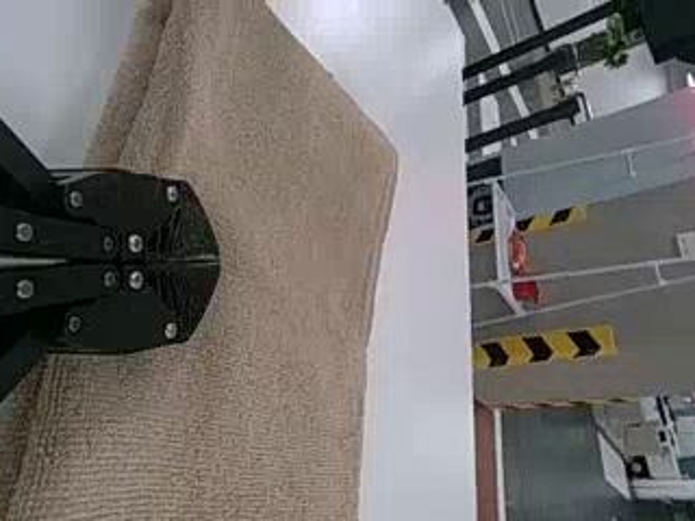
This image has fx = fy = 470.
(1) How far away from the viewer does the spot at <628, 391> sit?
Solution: 221.5cm
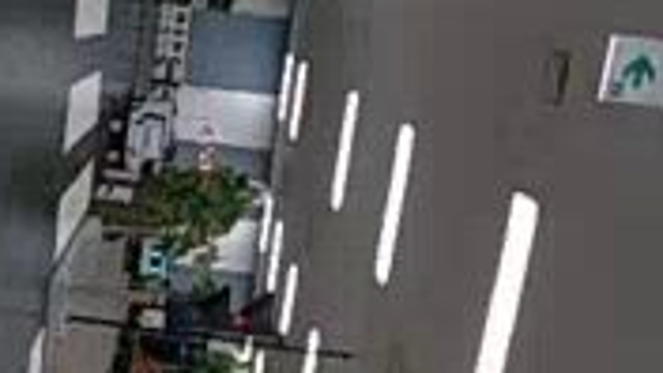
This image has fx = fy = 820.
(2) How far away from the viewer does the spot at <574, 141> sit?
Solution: 388.3cm
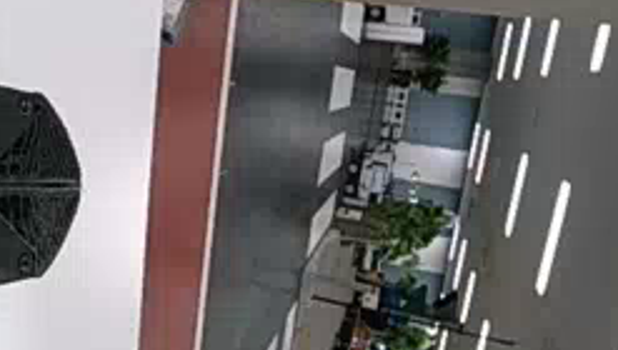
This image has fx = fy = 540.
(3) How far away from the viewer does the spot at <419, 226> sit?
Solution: 940.3cm
